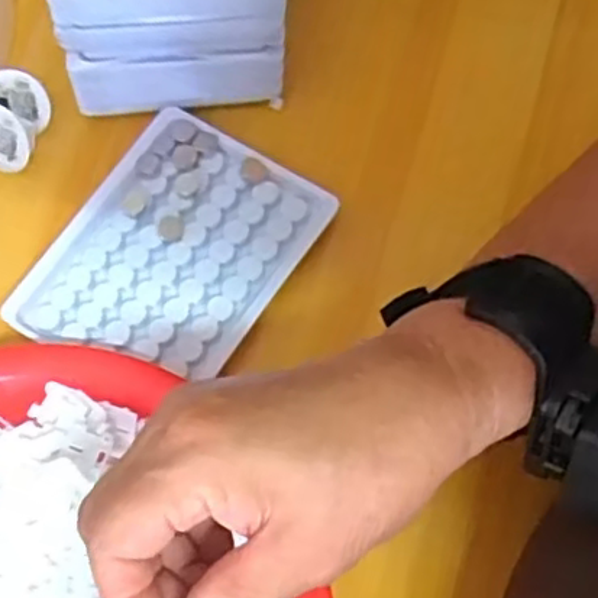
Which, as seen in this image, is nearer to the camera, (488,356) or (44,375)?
(488,356)

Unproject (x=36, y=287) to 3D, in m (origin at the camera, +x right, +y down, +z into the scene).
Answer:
(-0.118, -0.005, 0.375)

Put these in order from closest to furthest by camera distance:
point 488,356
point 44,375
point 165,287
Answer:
point 488,356, point 44,375, point 165,287

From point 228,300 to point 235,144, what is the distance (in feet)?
0.25

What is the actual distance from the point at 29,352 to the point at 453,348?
0.18m

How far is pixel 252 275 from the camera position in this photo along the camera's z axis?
1.248 ft

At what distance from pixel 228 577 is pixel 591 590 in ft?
0.39

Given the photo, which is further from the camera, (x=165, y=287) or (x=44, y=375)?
(x=165, y=287)

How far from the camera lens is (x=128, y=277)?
1.247 feet

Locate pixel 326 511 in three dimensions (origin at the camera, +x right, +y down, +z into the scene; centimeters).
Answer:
(0.8, 6.0, 23.4)

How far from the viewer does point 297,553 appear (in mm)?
235

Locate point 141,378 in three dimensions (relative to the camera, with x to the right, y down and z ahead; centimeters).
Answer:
(-6.5, 3.3, 34.3)

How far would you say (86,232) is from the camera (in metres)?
0.39

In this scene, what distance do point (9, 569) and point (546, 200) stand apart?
0.25m

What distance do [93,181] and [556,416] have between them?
0.26 m

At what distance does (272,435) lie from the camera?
0.23 m

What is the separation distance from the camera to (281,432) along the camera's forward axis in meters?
0.24

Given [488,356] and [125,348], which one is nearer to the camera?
[488,356]

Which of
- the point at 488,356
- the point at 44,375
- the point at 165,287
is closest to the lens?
the point at 488,356

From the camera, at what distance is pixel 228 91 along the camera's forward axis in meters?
0.41

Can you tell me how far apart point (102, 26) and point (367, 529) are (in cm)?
24.7

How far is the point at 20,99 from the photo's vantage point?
0.41m

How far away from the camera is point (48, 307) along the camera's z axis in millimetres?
371
